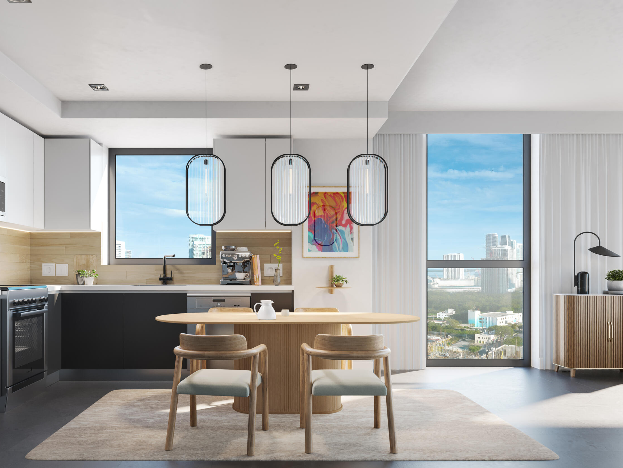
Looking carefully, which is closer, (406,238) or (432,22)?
(432,22)

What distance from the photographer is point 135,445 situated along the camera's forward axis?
9.60 ft

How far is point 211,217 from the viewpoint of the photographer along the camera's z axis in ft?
10.9

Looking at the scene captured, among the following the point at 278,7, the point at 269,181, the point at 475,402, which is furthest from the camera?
the point at 269,181

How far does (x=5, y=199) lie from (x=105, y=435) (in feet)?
7.10

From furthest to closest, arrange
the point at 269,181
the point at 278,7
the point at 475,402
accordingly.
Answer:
the point at 269,181, the point at 475,402, the point at 278,7

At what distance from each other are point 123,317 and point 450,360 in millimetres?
3443

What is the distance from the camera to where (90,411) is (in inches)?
142

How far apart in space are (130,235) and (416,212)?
3044 mm

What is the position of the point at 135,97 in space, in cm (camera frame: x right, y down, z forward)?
(-148, -115, 429)

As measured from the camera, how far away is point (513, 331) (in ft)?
19.3

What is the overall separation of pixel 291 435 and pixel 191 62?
2.53 m

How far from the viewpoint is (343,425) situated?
11.2 ft

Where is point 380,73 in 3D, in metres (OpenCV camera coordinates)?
(0.50, -1.17, 3.88)

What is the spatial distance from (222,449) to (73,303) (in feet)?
8.20

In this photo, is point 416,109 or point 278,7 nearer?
point 278,7

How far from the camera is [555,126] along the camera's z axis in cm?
567

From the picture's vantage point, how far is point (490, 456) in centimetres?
291

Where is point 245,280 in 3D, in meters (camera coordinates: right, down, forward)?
(-0.66, 0.46, 5.13)

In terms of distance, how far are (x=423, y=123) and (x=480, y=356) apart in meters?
2.57

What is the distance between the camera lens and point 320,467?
269 centimetres

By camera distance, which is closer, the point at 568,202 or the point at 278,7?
the point at 278,7

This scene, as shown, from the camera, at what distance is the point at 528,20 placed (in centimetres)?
343
